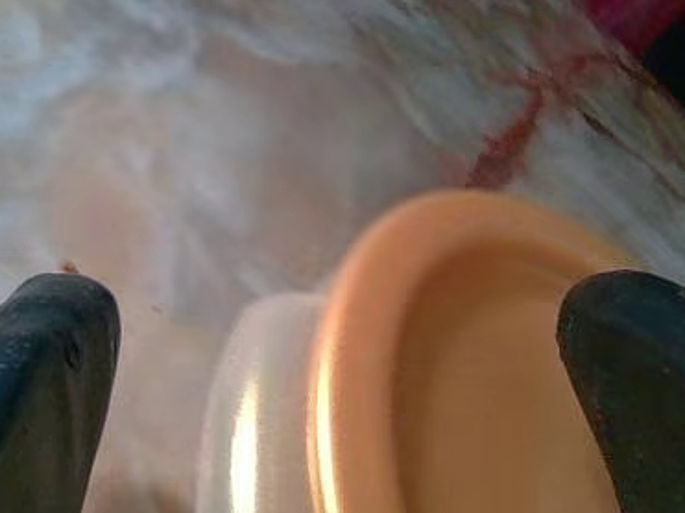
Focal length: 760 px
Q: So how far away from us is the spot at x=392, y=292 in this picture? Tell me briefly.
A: Maybe 122 millimeters.
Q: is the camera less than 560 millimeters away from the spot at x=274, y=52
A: yes
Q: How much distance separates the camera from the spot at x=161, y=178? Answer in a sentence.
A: The camera is 185 millimeters from the spot at x=161, y=178.
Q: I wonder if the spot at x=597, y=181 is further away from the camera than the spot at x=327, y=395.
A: yes
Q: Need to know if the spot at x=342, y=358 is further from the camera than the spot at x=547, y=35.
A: no
